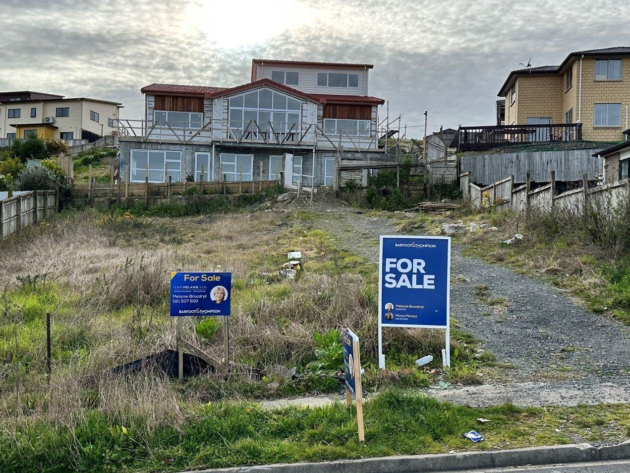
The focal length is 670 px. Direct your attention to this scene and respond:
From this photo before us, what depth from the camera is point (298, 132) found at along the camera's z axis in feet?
134

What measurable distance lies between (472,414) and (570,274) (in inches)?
326

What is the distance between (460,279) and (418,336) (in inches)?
205

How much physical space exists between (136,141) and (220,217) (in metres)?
11.7

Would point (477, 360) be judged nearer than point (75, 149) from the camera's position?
Yes

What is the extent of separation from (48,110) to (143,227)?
160 ft

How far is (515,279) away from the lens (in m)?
15.4

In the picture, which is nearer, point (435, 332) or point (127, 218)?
point (435, 332)

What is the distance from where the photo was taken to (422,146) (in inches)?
2036

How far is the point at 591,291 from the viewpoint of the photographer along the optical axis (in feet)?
45.0

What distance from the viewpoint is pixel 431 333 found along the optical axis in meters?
10.8

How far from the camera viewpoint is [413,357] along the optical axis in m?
10.3

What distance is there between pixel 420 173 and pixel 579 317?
2075cm

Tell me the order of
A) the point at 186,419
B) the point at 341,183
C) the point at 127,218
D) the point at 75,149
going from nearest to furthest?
the point at 186,419 → the point at 127,218 → the point at 341,183 → the point at 75,149

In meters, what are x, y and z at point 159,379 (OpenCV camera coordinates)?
(-1.94, 1.78, 8.27)

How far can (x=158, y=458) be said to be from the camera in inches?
269

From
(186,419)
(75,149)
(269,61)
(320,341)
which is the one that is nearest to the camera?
(186,419)

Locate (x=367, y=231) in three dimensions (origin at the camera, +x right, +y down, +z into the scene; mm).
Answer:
(1834, -193, 23714)

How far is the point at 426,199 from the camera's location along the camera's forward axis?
31.6 m

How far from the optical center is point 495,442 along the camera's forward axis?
7.18 meters

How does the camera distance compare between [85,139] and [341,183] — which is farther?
[85,139]

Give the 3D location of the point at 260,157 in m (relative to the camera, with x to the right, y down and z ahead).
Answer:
(-3.29, -4.78, 40.28)

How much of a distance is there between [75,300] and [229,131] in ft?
90.0
